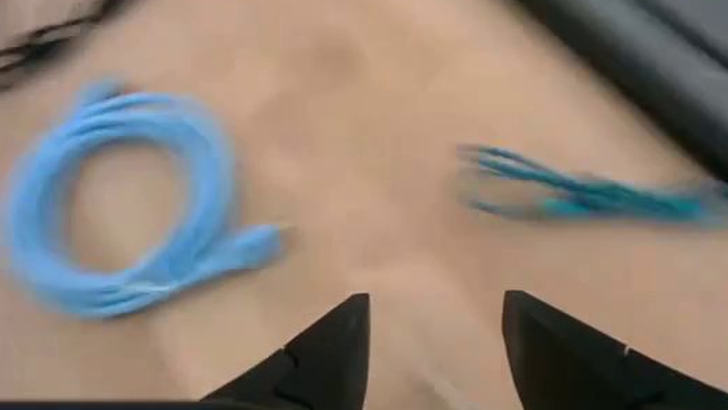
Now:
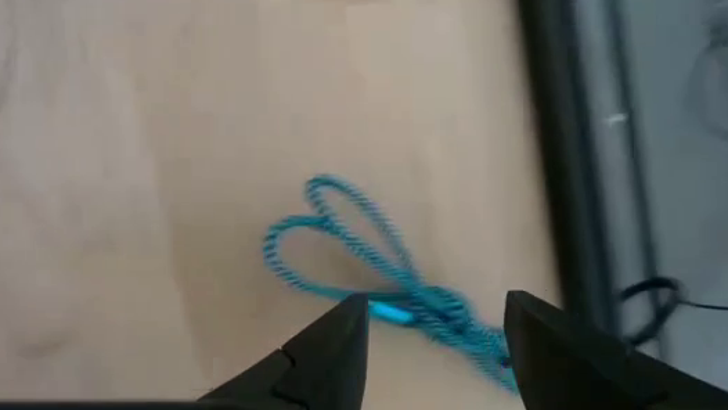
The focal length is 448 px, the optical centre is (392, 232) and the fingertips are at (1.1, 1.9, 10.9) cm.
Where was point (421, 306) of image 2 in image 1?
[576, 189]
